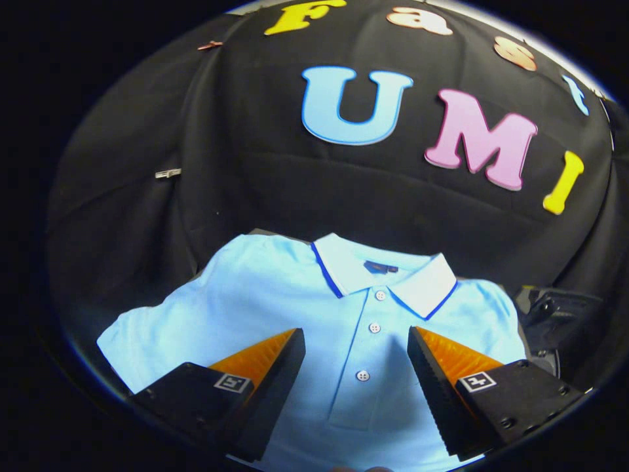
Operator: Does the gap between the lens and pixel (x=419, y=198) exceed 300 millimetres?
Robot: Yep.
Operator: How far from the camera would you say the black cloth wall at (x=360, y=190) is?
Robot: 624 millimetres from the camera.
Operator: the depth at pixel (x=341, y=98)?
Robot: About 489 millimetres from the camera.
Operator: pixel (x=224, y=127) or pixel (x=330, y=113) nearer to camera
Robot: Pixel (x=330, y=113) is nearer.
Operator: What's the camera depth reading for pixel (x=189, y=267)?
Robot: Roughly 894 millimetres.
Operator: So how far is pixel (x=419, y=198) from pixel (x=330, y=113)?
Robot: approx 394 millimetres
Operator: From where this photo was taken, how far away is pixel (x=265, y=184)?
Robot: Looks like 705 millimetres.
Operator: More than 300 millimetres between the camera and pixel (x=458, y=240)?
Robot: Yep.
